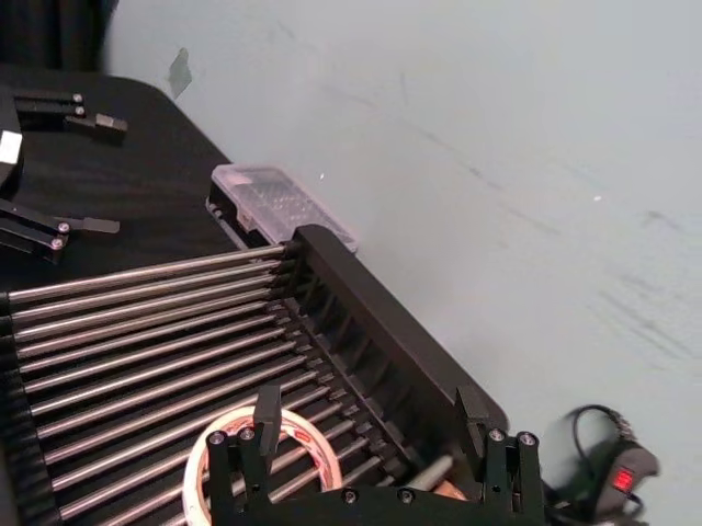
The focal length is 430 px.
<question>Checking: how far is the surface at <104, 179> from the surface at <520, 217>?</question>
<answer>around 42.2 cm</answer>
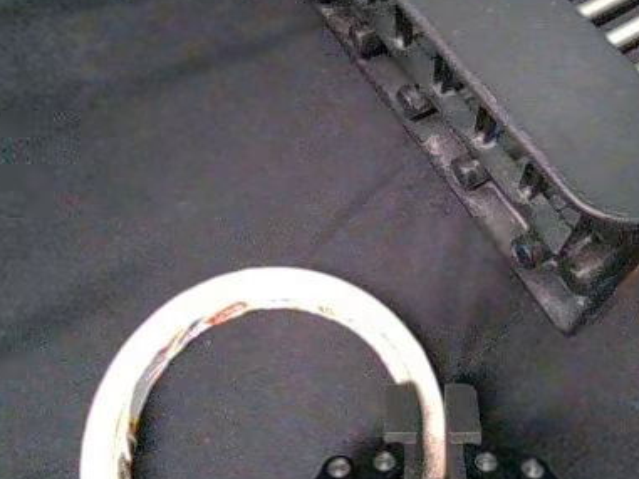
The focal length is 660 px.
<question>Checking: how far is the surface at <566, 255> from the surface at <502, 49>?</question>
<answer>around 6.3 cm</answer>
